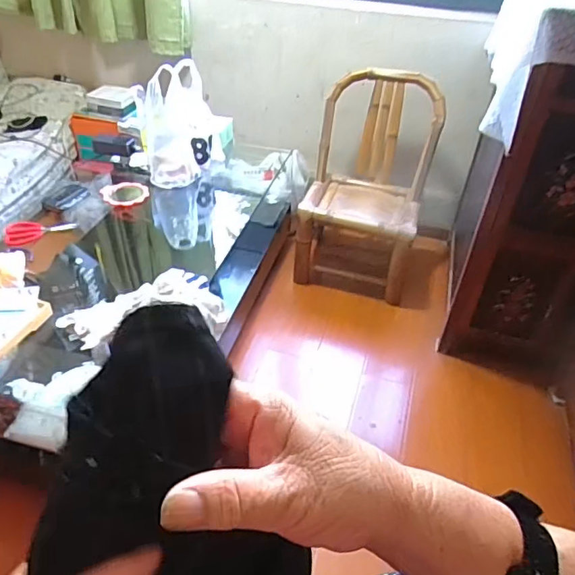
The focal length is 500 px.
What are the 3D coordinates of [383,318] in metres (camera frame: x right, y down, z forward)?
(0.348, 0.111, 1.828)

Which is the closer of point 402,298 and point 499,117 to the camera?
point 499,117

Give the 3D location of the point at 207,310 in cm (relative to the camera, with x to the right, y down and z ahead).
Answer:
(-17.2, 4.9, 108.7)

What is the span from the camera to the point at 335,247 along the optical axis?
2067mm

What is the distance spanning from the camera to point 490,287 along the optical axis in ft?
4.895

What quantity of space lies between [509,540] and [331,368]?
1.395 metres

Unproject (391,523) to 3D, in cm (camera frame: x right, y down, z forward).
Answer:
(4.8, 10.8, 23.1)

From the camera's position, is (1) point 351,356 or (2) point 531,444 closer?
(2) point 531,444

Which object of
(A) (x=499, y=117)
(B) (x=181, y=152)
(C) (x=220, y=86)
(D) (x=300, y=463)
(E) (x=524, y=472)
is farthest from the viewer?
(C) (x=220, y=86)

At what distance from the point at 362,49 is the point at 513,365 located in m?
1.248

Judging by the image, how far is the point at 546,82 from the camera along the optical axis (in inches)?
43.80

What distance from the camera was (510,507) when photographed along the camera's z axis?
0.264 meters

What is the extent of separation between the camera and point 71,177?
225.0 centimetres

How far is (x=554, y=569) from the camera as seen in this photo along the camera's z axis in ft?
0.806

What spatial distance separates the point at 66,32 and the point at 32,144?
541 millimetres

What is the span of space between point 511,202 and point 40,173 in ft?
5.848

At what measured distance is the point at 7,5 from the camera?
86.55 inches

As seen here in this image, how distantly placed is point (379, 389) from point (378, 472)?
4.142 feet

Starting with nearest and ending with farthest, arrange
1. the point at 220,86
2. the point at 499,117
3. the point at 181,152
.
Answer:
the point at 499,117 → the point at 181,152 → the point at 220,86

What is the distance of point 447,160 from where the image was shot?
1.993 m

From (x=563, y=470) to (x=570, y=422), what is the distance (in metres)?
0.130

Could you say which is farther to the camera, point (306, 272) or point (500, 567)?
point (306, 272)

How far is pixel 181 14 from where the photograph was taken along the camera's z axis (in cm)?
193.0
